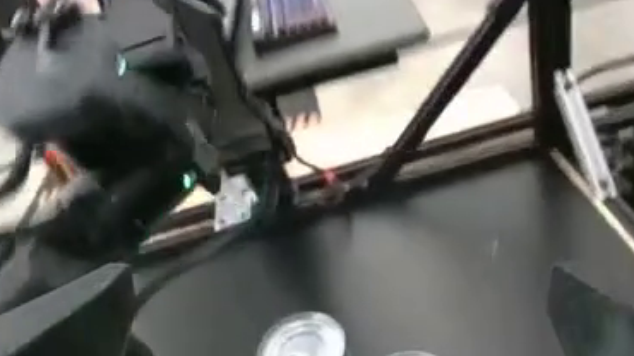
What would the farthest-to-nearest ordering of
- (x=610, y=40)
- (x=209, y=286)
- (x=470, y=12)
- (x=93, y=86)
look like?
(x=470, y=12) > (x=610, y=40) > (x=209, y=286) > (x=93, y=86)

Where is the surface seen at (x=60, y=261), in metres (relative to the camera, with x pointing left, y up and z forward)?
(0.120, -0.039, 0.253)

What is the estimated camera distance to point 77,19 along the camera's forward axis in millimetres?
263

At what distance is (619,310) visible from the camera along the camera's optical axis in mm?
88

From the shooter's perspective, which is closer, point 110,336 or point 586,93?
point 110,336

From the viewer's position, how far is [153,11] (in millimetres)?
362

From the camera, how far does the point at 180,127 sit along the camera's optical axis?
318 mm

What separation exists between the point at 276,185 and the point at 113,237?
0.416 m

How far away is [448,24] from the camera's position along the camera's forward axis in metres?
2.928

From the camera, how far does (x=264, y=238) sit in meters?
0.704

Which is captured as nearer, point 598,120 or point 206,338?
point 206,338

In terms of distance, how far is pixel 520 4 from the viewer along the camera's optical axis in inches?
23.15

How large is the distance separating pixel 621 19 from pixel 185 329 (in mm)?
2581

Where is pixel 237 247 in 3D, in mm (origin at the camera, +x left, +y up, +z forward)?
(103, -89, 706)

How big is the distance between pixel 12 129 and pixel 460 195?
0.532 metres

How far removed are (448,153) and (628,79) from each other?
252 millimetres

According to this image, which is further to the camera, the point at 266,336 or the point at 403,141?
the point at 403,141

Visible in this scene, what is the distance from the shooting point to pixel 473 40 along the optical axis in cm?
61.3

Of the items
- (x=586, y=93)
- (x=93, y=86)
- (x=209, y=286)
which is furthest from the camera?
(x=586, y=93)

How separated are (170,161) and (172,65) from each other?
0.181 feet

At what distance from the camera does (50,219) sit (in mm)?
279

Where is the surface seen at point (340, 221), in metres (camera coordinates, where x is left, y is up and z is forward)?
(-0.028, -0.055, 0.692)

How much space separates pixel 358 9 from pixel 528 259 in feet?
2.136
